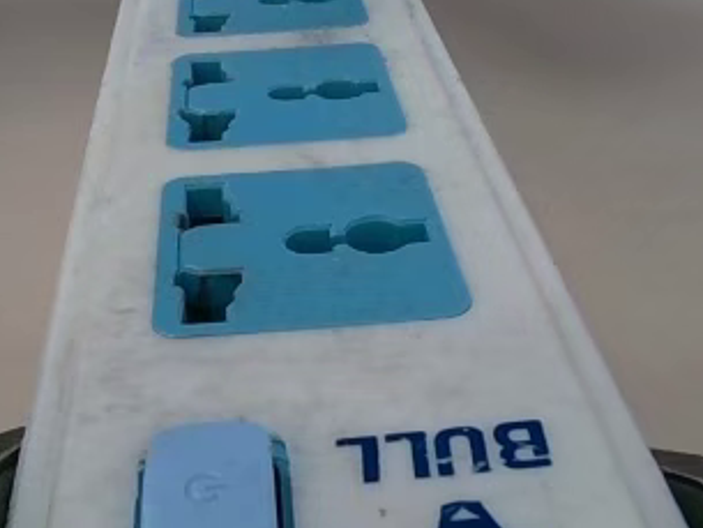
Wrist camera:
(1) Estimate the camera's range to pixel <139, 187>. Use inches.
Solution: 4.4 in
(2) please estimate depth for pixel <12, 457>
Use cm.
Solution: 7.7 cm
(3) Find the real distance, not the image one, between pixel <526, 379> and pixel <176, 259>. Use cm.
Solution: 3.9 cm
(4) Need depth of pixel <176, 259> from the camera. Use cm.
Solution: 9.7 cm
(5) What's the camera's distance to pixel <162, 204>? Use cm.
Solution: 10.8 cm
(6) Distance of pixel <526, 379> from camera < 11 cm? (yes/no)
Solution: yes
